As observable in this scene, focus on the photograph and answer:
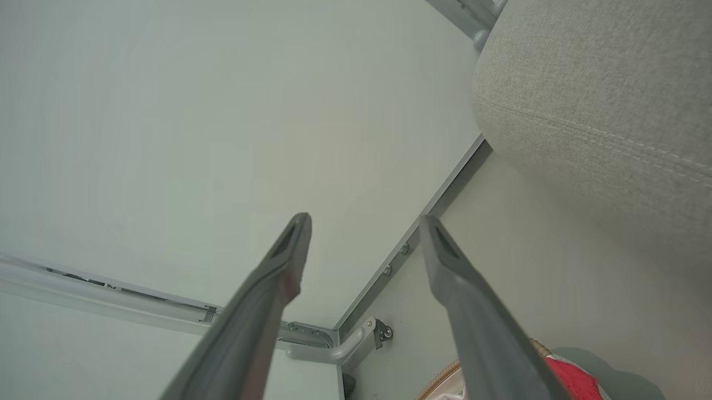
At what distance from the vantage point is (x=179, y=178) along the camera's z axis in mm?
605

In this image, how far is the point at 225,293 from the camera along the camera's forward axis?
31.03 inches

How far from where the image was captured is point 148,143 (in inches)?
21.95

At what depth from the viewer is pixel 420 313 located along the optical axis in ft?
2.370

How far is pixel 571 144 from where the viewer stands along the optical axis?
21.2cm

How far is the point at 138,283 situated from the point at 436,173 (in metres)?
0.851

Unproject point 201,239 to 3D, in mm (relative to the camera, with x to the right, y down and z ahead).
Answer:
(-394, 100, 691)

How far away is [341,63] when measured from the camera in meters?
0.546

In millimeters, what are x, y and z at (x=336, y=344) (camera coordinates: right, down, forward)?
(-65, 485, 913)

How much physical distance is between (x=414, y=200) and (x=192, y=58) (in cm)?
58.1

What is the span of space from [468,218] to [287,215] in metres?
0.462

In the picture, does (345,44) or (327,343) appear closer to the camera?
(345,44)

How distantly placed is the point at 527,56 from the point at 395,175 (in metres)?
0.447

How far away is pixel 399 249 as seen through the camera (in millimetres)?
810

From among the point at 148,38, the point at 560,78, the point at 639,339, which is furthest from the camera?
the point at 148,38

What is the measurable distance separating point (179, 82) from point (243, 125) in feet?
0.448

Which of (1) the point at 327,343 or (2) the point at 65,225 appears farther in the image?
(1) the point at 327,343

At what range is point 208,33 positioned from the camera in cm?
48.4

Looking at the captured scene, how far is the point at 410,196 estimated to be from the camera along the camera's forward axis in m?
0.725

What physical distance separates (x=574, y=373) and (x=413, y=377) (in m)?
0.488

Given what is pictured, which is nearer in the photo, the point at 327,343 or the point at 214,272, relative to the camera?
the point at 214,272

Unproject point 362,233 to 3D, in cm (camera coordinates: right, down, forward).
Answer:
(2.0, 9.3, 76.1)

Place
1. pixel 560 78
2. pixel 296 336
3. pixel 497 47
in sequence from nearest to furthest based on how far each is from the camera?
1. pixel 560 78
2. pixel 497 47
3. pixel 296 336
